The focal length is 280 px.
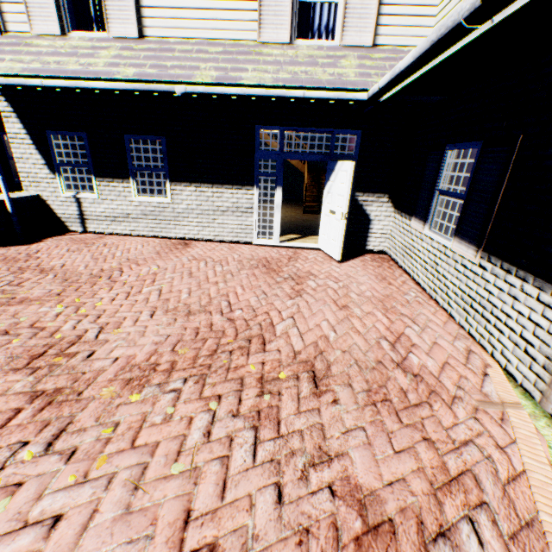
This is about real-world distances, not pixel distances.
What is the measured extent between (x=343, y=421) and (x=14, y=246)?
7.99m

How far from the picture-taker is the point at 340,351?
350 cm

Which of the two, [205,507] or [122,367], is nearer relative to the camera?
[205,507]

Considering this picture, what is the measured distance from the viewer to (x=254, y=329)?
383 cm

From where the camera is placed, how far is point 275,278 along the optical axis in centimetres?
564

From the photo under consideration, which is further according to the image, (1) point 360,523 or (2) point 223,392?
(2) point 223,392

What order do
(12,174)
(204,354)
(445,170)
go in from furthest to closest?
(12,174)
(445,170)
(204,354)

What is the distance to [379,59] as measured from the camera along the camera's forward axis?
5.64m

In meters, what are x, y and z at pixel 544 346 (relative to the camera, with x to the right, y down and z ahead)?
(2.74, 0.72, 2.81)

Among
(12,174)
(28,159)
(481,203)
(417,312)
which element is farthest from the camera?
(12,174)

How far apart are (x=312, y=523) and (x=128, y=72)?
292 inches

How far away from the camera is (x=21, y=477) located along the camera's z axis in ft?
6.14

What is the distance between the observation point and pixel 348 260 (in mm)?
7102

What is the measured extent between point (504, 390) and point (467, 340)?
100 centimetres

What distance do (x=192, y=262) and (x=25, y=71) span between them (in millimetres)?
4925

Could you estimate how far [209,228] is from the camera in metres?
7.67

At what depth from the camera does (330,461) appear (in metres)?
2.14

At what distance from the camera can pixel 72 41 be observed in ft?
19.8

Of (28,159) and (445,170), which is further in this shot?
(28,159)

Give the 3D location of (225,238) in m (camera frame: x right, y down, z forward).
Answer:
(-1.42, -1.05, 7.75)

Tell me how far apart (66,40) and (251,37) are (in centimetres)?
405

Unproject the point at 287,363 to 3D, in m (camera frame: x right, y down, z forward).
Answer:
(0.14, 1.02, 3.21)

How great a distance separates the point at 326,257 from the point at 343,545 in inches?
236
